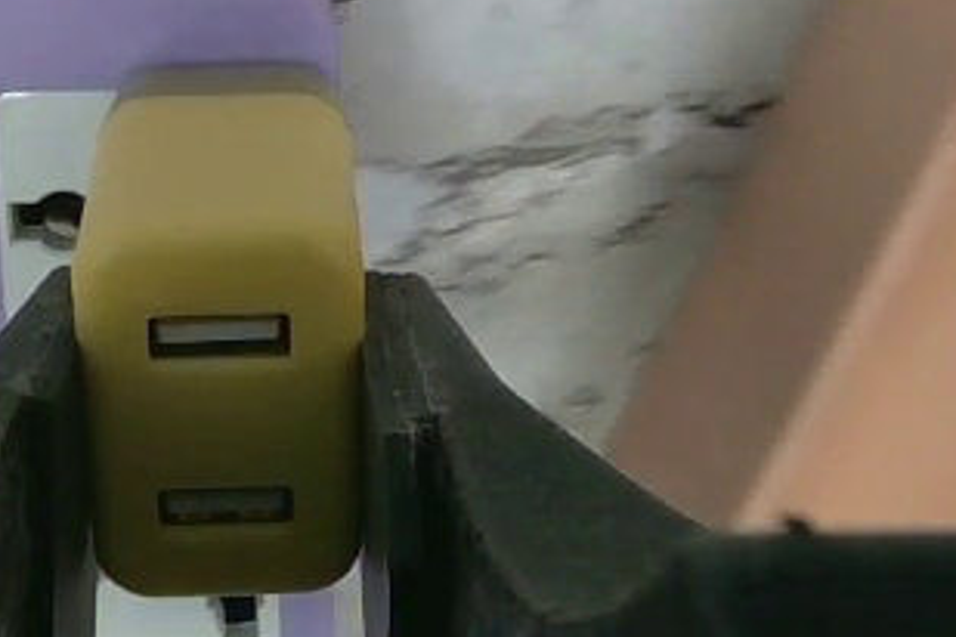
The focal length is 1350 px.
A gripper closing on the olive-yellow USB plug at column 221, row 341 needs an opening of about 26 millimeters.
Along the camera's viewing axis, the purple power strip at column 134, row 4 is 153 millimeters out.
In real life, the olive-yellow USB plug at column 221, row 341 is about 54 millimeters long.
